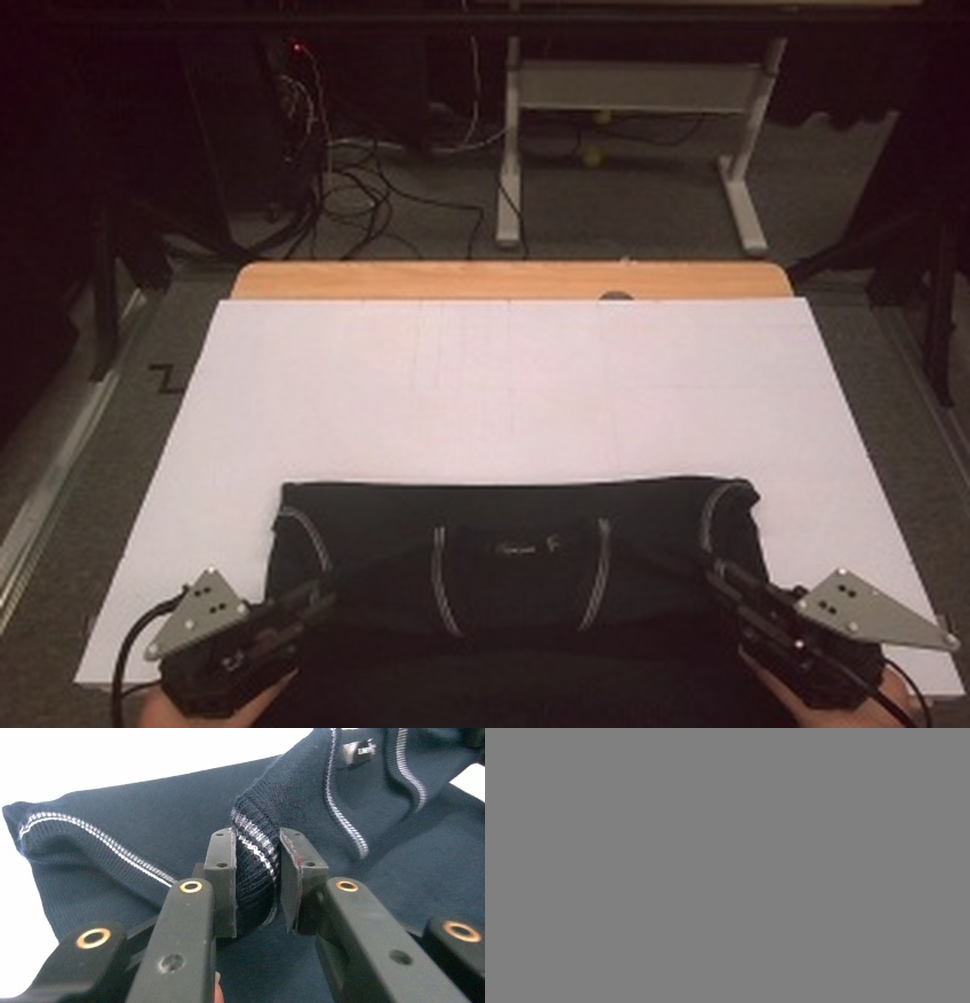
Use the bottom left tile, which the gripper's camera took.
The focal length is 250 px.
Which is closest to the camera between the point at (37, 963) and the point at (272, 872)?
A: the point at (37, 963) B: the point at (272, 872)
B
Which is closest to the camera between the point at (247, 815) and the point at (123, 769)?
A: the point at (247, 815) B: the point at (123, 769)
A
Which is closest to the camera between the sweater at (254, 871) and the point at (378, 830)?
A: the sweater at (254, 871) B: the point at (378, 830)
A
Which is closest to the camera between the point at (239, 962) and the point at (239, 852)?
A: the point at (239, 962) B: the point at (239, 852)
B
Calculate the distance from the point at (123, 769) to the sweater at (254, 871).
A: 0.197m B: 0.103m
A
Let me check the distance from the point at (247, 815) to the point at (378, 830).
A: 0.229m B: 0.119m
B
